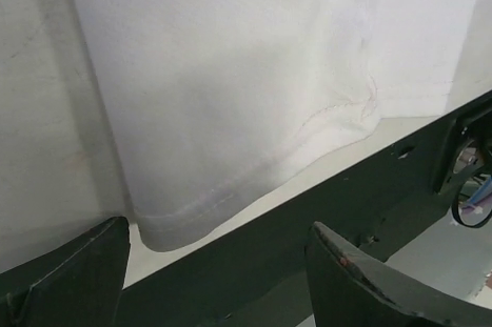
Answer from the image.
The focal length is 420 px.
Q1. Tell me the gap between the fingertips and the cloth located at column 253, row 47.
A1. Approx. 0.066 m

